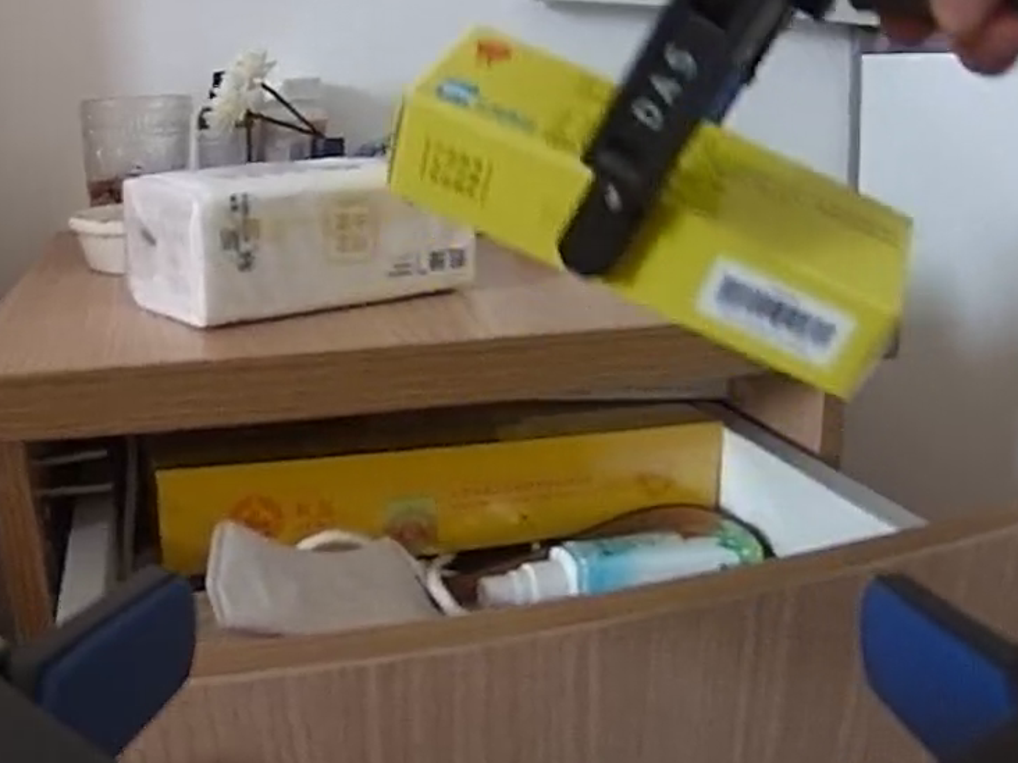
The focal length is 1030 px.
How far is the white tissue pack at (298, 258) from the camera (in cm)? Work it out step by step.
True size ≈ 6.2 cm
Opposite edges: (286, 162), (305, 312)
Size in pixels = √((305 - 286)² + (312 - 162)²) = 151 px
Depth = focal length × true size / size in pixels = 1030 × 6.2 / 151 = 42.3 cm
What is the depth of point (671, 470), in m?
0.50
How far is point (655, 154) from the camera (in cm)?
22.0
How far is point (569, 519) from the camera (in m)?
0.48
